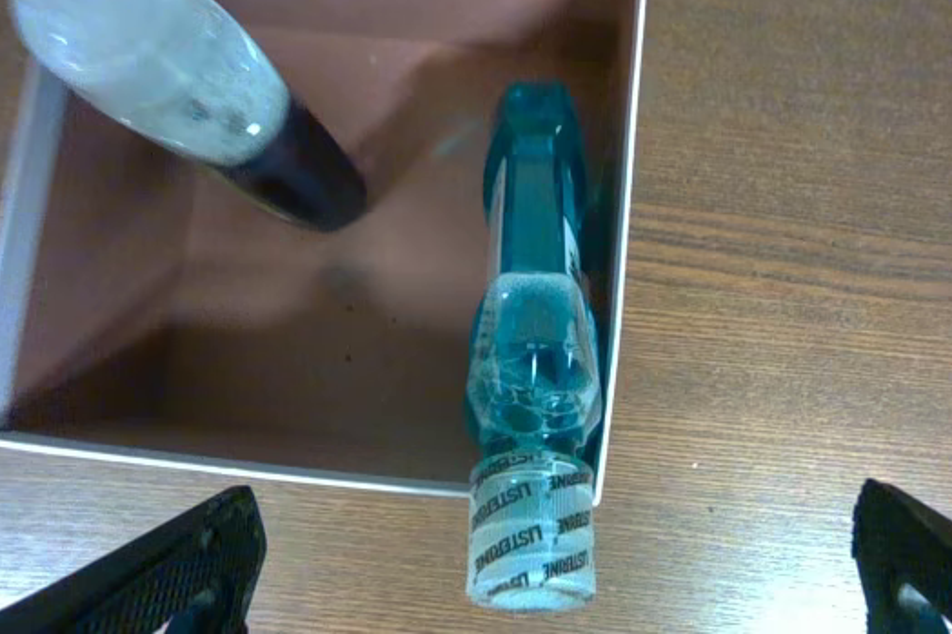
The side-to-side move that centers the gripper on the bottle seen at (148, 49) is 0.104 m to the left.
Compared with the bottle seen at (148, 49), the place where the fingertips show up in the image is lower.
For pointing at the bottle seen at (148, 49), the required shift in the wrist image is up.
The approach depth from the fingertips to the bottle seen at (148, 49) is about 0.097 m.
